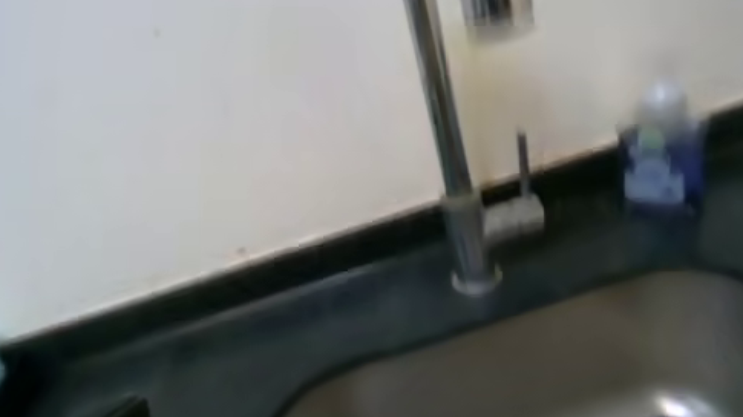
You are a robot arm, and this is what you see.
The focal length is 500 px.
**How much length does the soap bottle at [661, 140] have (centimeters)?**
12.0 cm.

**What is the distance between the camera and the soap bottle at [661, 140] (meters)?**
0.446 m.

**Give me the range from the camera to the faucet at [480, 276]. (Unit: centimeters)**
45.3 cm.

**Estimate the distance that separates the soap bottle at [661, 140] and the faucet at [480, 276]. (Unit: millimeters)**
202 mm.

